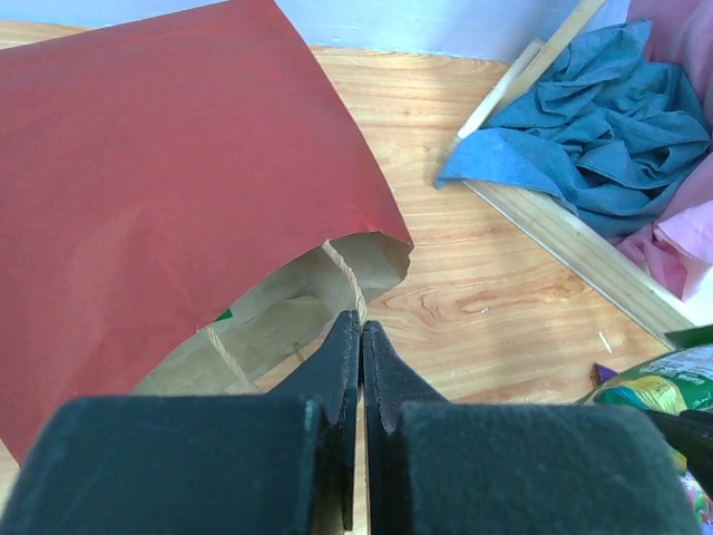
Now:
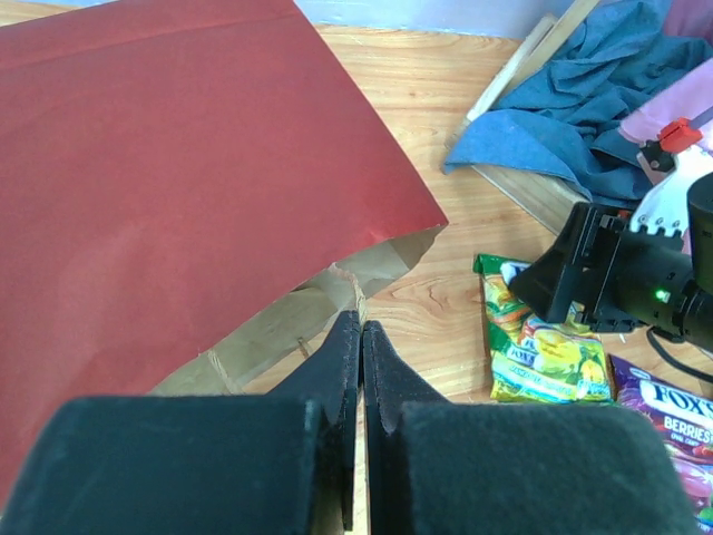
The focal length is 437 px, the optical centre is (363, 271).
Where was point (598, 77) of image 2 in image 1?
[583, 99]
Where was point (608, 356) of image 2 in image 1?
[594, 365]
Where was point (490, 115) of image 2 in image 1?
[480, 133]
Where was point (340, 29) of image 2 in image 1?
[338, 51]
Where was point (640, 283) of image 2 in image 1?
moved
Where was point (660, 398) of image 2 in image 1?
hidden
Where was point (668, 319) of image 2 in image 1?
moved
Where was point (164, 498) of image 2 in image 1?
on the gripper
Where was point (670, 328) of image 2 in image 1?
moved
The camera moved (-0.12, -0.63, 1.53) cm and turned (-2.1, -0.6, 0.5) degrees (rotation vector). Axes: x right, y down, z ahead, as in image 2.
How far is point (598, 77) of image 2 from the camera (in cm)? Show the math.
Match in image 1: (583, 99)
Lens distortion: small
Without the rotation = (583, 99) rotated by (2.1, 0.6, -0.5) degrees = (591, 77)
Shift in x = 591 - 598 = -7 px, too small to triangulate
Depth by eye ≈ 47.0 cm
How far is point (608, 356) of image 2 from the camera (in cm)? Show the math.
Match in image 1: (594, 365)
Lens distortion: small
Without the rotation = (594, 365) rotated by (2.1, 0.6, -0.5) degrees = (599, 347)
Shift in x = 599 - 608 = -9 px, too small to triangulate
Depth by eye ≈ 46.3 cm
